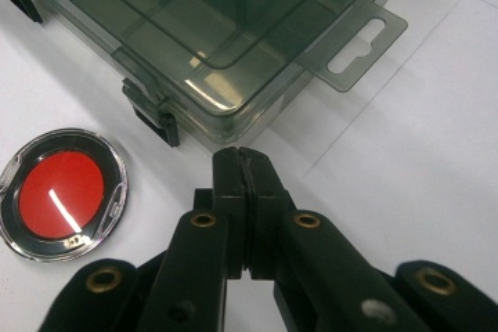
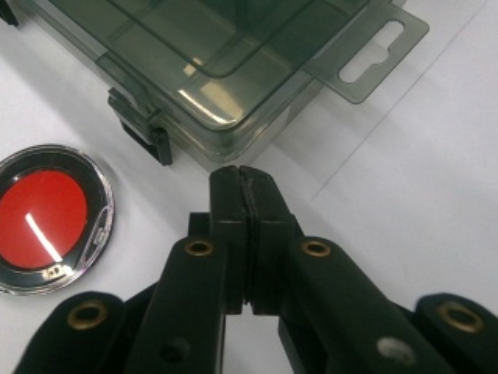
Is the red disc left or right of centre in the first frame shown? left
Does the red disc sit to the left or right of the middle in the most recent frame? left
